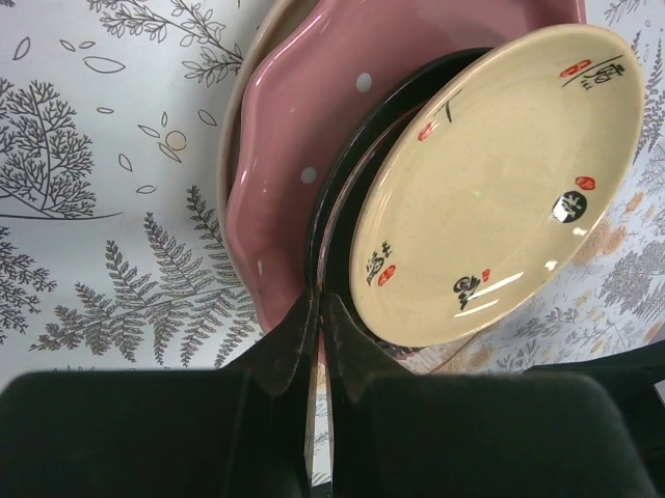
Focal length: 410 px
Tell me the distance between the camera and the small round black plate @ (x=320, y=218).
153 mm
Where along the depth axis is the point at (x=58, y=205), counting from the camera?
140 mm
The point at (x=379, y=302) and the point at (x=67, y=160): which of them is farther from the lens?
the point at (x=379, y=302)
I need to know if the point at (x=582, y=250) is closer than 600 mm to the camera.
yep
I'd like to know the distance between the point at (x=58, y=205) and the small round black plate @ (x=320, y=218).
92 mm
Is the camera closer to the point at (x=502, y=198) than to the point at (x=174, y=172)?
nope
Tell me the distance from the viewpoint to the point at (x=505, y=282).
230 mm
